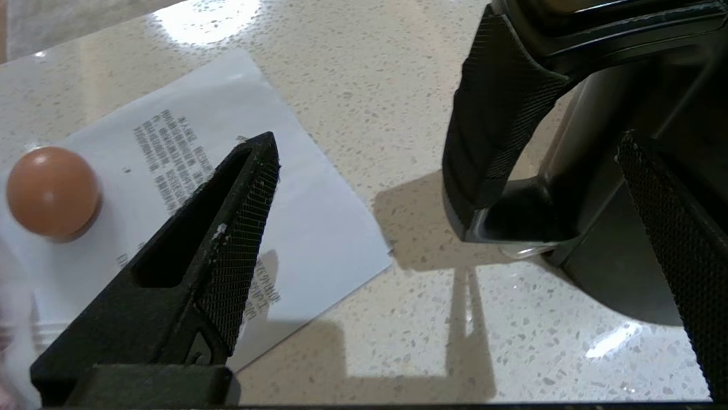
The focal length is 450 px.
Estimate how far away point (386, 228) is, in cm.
26.2
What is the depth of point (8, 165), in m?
0.307
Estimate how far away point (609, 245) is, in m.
0.198
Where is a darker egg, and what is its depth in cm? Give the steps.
Position in the image: (52, 191)
Edge pixels: (36, 234), (71, 151)
Span in pixels = √((71 - 36)² + (234 - 151)²) = 90 px
True span ≈ 5.1 cm
Depth = focal length · true span / span in pixels = 450 · 5.1 / 90 = 25.5 cm
